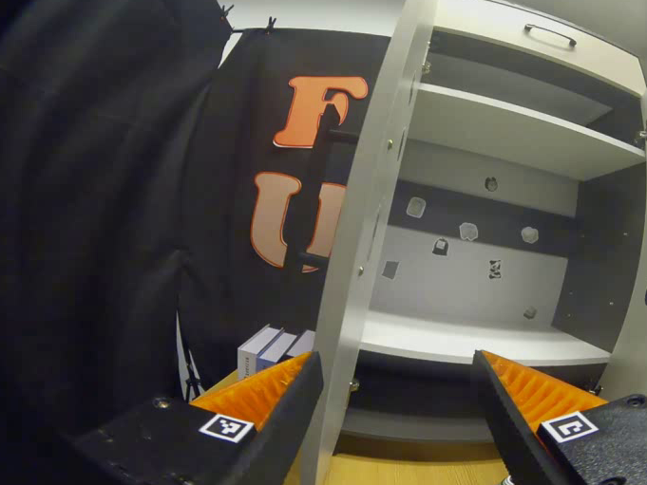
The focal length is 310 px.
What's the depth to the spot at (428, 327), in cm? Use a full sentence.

The estimated depth of the spot at (428, 327) from the camera is 55.1 cm.

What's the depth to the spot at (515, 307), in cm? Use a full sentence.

The estimated depth of the spot at (515, 307) from the camera is 63.6 cm.

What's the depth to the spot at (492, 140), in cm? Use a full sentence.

The estimated depth of the spot at (492, 140) from the camera is 54.8 cm.

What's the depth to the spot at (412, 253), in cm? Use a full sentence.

The estimated depth of the spot at (412, 253) from the camera is 69.4 cm.

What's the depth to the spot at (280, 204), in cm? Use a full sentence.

The estimated depth of the spot at (280, 204) from the camera is 90.5 cm.

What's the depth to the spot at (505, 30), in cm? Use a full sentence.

The estimated depth of the spot at (505, 30) from the camera is 37.6 cm.

